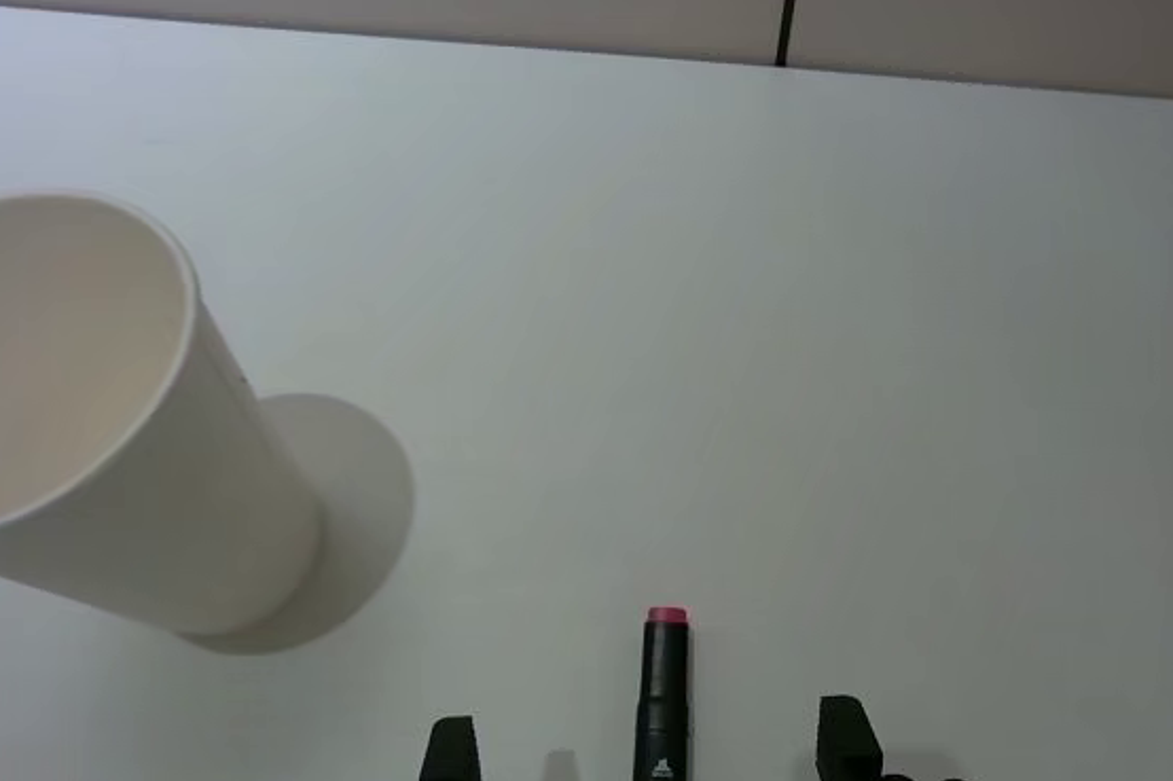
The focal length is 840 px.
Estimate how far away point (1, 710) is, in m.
0.259
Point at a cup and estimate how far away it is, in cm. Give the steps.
Location: (79, 274)
Endpoints: (138, 212), (138, 619)
Apparent size = 619 - 212 = 407 px
Physical size ≈ 10.5 cm
Distance from the camera = focal length * physical size / apparent size = 840 * 10.5 / 407 = 21.7 cm
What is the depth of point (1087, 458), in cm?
29.1
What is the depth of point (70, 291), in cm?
20.3
